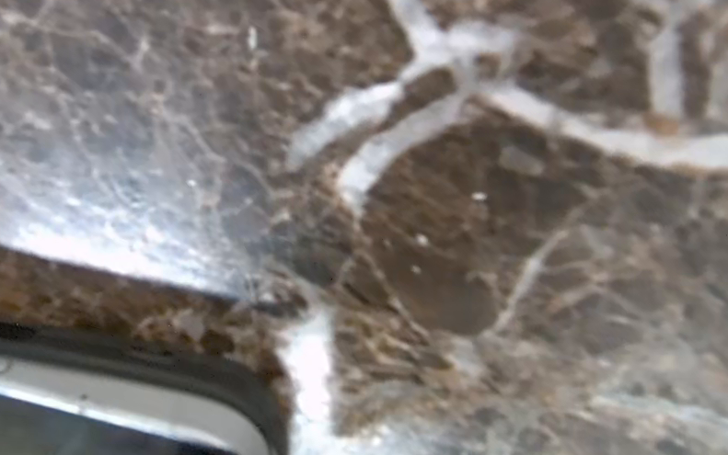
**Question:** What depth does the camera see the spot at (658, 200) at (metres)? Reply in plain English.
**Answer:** The spot at (658, 200) appears at a camera distance of 0.094 meters.

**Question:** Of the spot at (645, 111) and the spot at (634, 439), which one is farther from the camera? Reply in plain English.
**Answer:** Checking the spot at (634, 439) against the spot at (645, 111), the farther from the camera turns out to be the spot at (634, 439).

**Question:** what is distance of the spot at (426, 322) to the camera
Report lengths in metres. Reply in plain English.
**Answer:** Measured from the camera, the spot at (426, 322) is 0.101 meters away.

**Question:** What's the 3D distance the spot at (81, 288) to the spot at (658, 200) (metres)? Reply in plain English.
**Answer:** The spot at (81, 288) and the spot at (658, 200) are 0.089 meters apart.

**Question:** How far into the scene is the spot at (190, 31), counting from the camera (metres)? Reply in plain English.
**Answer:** The spot at (190, 31) sits 0.083 meters from the camera.

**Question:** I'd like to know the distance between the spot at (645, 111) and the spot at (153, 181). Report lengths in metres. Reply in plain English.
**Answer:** Taking depth into account, the spot at (645, 111) and the spot at (153, 181) are 0.070 meters apart.

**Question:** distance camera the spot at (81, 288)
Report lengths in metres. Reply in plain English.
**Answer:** From the lens, the spot at (81, 288) is about 0.099 meters away.

